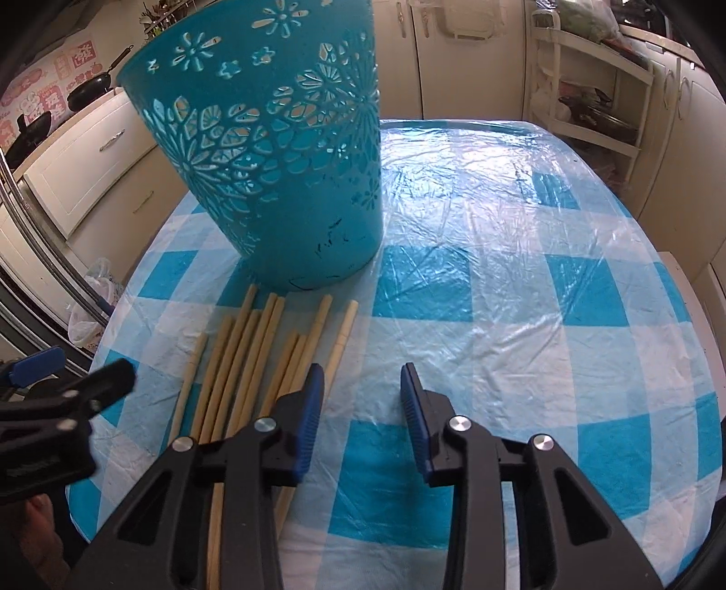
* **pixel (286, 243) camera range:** 5.2 inches
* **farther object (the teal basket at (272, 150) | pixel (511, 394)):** Pixel (511, 394)
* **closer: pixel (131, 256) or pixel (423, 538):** Pixel (423, 538)
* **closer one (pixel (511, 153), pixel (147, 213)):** Pixel (511, 153)
